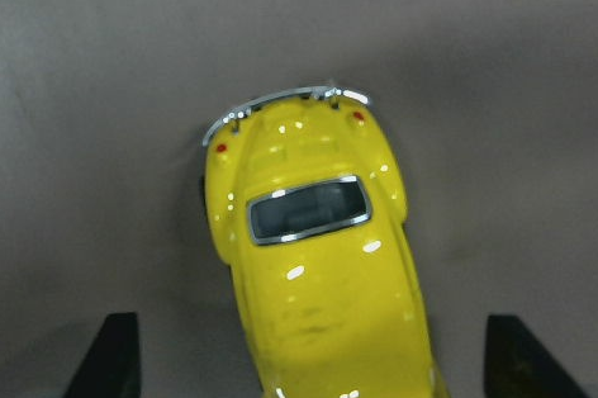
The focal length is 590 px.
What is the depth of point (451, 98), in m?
0.152
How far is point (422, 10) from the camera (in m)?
0.149
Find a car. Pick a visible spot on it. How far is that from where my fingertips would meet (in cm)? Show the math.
Where the fingertips would meet: pixel (307, 330), depth ≈ 16.0 cm
Car: pixel (307, 203), depth ≈ 12.7 cm
Forward = object depth − fingertip depth = 12.7 − 16.0 = -3.3 cm
Right of the fingertips ≈ -0.2 cm
Down from the fingertips ≈ -4.0 cm
Straight-line distance = √(forward² + right² + down²) = √((-3.3)² + (-0.2)² + (-4.0)²) = 5.2 cm
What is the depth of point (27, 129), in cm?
15.3
